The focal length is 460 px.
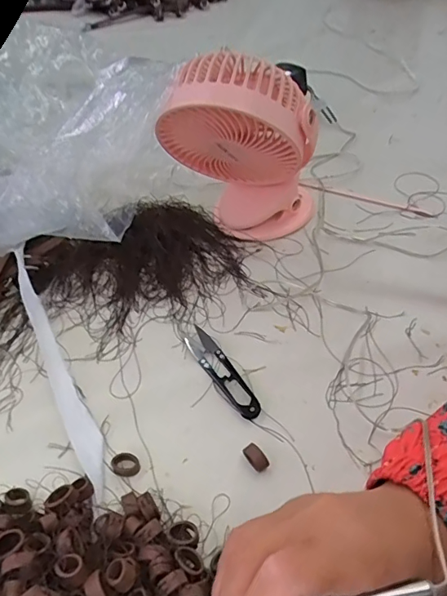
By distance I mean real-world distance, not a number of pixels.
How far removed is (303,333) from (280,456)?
0.388 feet

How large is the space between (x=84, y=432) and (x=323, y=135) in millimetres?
496

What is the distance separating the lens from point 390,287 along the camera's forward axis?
0.443 meters

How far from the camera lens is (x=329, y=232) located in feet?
1.610

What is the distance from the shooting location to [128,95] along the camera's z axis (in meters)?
0.375

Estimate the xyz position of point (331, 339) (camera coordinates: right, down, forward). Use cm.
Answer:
(9.8, 3.7, 41.5)

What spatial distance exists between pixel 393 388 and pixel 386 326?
0.061 m

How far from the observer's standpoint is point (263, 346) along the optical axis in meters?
0.414

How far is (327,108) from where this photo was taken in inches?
24.46

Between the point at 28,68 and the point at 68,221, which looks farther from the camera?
the point at 28,68

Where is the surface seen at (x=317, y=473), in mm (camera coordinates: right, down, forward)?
(70, 130, 342)

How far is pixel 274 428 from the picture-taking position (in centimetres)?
36.5

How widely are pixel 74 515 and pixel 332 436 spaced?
195 mm

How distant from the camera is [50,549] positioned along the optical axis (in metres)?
0.279

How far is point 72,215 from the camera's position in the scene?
390mm

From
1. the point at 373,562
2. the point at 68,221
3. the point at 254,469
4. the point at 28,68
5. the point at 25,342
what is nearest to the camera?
the point at 373,562

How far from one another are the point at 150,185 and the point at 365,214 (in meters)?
0.252

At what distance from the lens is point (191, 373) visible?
39.7 centimetres

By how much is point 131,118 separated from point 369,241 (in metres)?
0.268

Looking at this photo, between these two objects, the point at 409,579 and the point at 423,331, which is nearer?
the point at 409,579

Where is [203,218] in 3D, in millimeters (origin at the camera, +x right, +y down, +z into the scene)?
(-22, -89, 515)

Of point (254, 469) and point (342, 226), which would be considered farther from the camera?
point (342, 226)

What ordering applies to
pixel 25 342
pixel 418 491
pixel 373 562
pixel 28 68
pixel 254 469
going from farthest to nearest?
1. pixel 28 68
2. pixel 25 342
3. pixel 254 469
4. pixel 418 491
5. pixel 373 562
